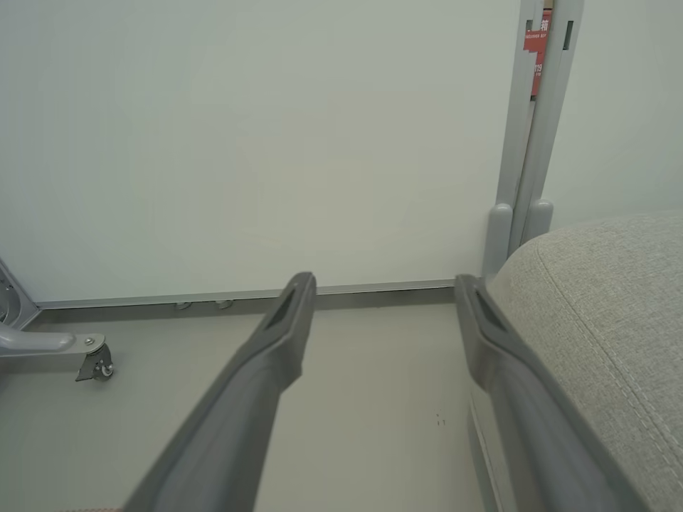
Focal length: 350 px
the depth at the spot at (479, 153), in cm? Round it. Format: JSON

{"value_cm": 53}

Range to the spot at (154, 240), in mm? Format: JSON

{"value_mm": 655}

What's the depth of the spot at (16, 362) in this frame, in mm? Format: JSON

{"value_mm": 735}

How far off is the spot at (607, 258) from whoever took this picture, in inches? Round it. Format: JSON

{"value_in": 10}

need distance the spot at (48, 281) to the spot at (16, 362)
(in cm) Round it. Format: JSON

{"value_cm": 18}

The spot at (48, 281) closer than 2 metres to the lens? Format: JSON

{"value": true}

